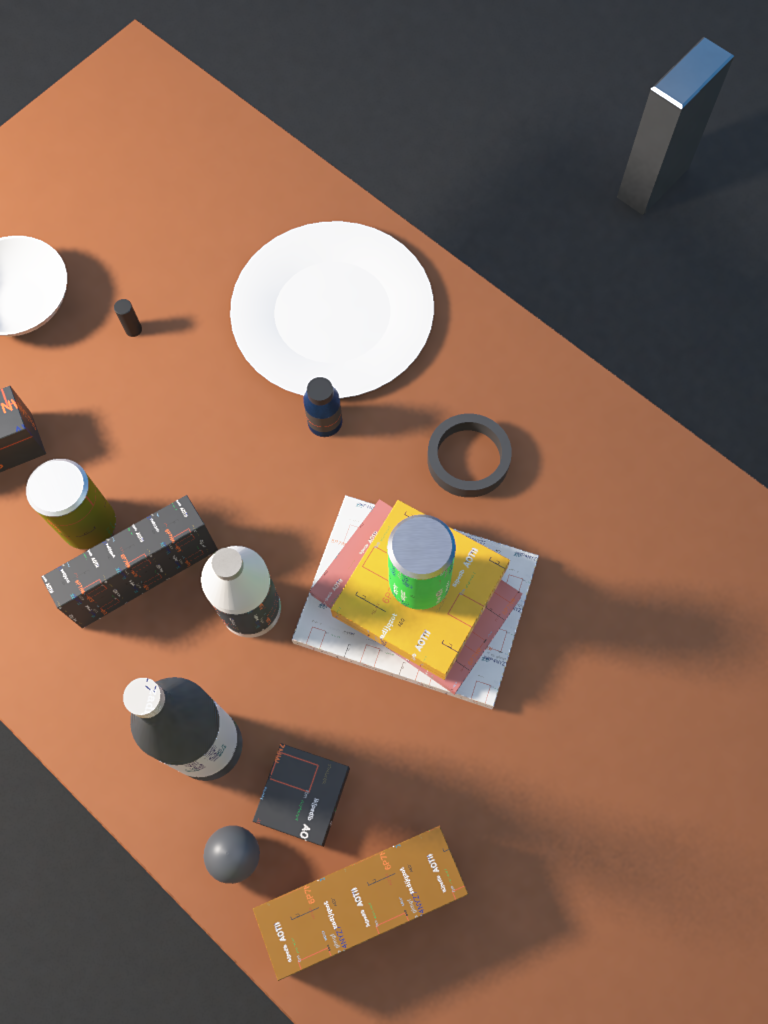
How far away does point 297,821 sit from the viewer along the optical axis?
1053 mm

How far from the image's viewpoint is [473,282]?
1.304 metres

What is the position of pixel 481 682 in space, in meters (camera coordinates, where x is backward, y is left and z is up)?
(-1.106, -0.106, -0.185)

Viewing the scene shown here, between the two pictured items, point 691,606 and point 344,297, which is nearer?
point 691,606

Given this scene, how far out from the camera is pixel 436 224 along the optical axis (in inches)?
84.07

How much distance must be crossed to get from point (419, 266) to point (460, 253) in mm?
851

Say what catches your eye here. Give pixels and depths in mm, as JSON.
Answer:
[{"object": "plate", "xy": [332, 308], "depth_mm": 1289}]

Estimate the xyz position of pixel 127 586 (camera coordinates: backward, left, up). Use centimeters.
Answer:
(-112.5, 28.3, -8.2)

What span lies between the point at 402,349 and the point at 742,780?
2.063 feet

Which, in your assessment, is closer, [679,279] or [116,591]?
[116,591]

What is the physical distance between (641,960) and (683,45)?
2.004 meters

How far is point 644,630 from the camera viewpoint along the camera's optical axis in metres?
1.144

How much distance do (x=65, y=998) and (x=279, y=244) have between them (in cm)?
123.0

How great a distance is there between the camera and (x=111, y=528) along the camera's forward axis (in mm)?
1181

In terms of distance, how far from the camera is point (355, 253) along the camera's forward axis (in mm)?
1312

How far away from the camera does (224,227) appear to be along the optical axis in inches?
52.70

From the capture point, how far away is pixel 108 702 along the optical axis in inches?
44.30
